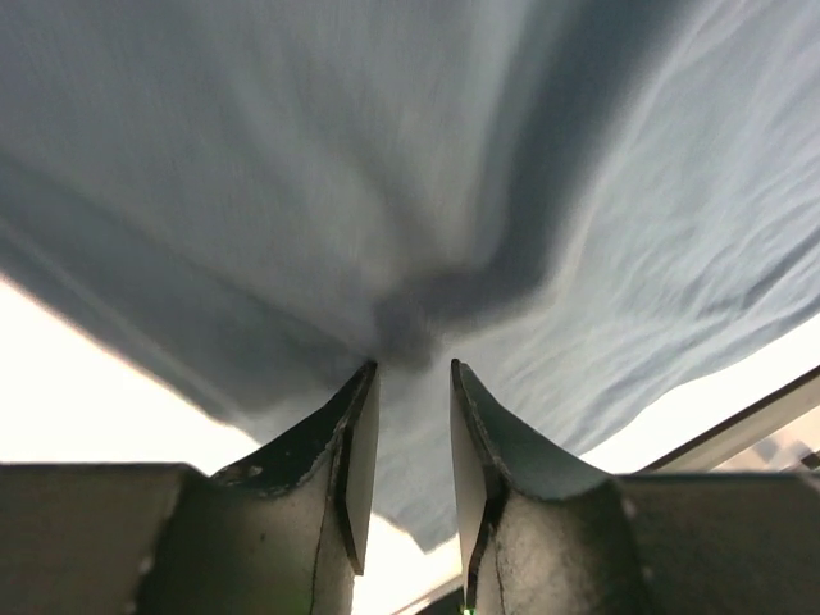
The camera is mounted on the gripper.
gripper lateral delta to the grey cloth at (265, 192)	left by 27 millimeters
